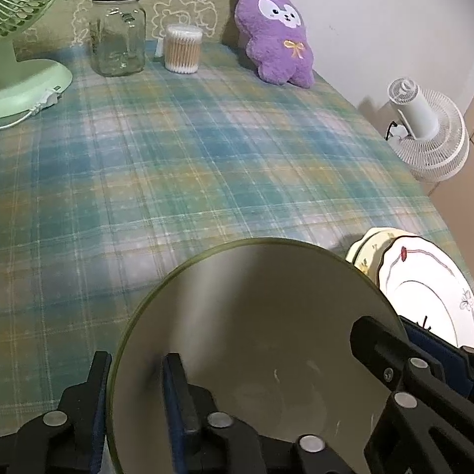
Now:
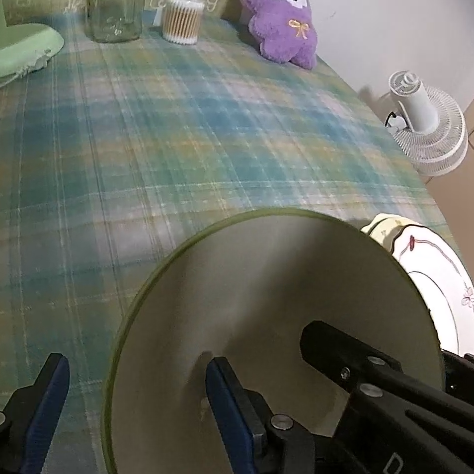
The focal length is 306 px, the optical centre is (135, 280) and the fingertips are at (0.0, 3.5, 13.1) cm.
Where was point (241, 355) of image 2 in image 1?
[231, 367]
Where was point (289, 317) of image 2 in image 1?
[273, 332]
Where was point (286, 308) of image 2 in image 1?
[270, 323]
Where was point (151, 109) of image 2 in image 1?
[155, 142]
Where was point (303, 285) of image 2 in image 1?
[283, 304]
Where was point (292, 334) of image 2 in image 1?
[274, 347]
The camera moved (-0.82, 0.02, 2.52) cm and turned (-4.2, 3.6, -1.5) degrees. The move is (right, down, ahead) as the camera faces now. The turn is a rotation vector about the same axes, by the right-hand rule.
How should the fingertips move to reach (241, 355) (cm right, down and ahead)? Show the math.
Match in image 1: (231, 367)
Lens distortion: small
With the camera's turn undone = (231, 367) rotated by (4.2, -3.6, 1.5) degrees = (207, 344)
Parallax in x = 207 − 241 = -34 px
Pixels from centre = 207 − 135 = 72 px
Depth = (focal length × move right − pixels from centre × move ahead) ÷ parallax = (306 × (-0.82) − 72 × 2.52) ÷ (-34) = (-250.92 − 181.44) ÷ (-34) = -432.36 ÷ (-34) = 12.7 cm
Right of the camera ≈ 4.7 cm
Down from the camera ≈ 3.3 cm
From the fingertips = (right, down, depth) − fingertips = (4.7, 3.3, 12.7) − (0.0, 3.5, 13.1) = (4.7, -0.2, -0.4) cm
Between the fingers? maybe
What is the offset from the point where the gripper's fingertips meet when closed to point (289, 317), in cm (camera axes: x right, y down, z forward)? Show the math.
Match in image 1: (273, 332)
Lens distortion: large, but it has little effect on this depth
With the camera's turn undone = (273, 332) rotated by (4.2, -3.6, 1.5) degrees = (248, 311)
Parallax in x = 248 − 289 = -41 px
Pixels from centre = 248 − 135 = 113 px
Depth = (focal length × move right − pixels from centre × move ahead) ÷ parallax = (306 × (-0.82) − 113 × 2.52) ÷ (-41) = (-250.92 − 284.76) ÷ (-41) = -535.68 ÷ (-41) = 13.1 cm
Right of the camera ≈ 7.3 cm
Down from the camera ≈ 1.7 cm
From the fingertips = (right, down, depth) − fingertips = (7.3, 1.7, 13.1) − (0.0, 3.5, 13.1) = (7.3, -1.8, 0.0) cm
Between the fingers? no
